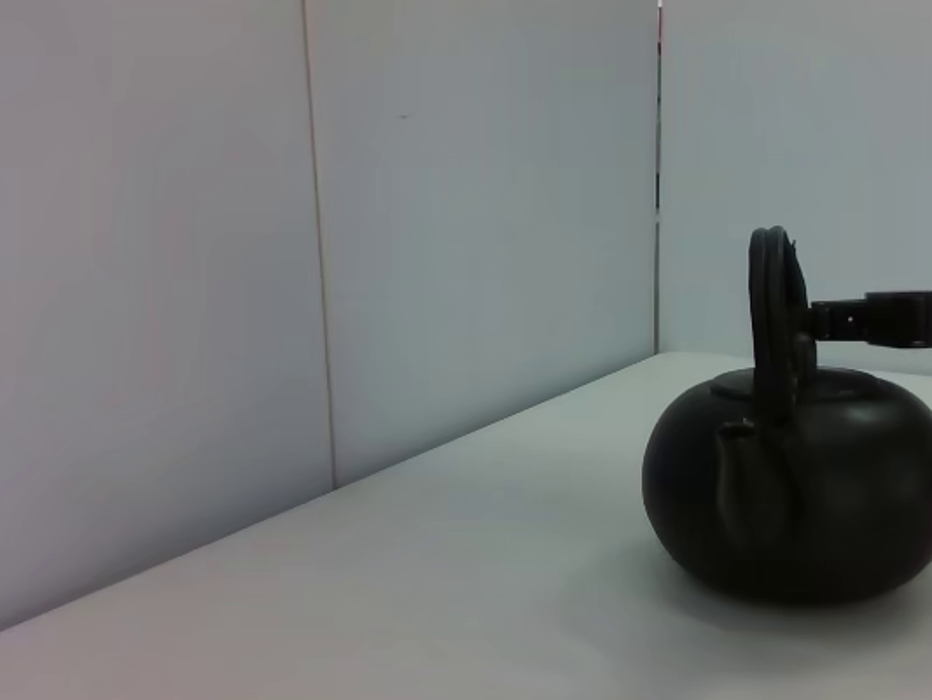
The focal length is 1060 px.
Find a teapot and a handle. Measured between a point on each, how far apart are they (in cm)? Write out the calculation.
Teapot: pixel (803, 489), depth ≈ 41.7 cm
Handle: pixel (770, 294), depth ≈ 42.2 cm
Difference in the image plane ≈ 7.7 cm
Depth difference = 42.2 - 41.7 = 0.5 cm
Distance = √(difference in the image plane² + depth difference²) = √(7.7² + 0.5²) = 7.7 cm
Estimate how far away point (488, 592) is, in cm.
48.5
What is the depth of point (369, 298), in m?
0.647
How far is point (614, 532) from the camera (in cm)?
55.2
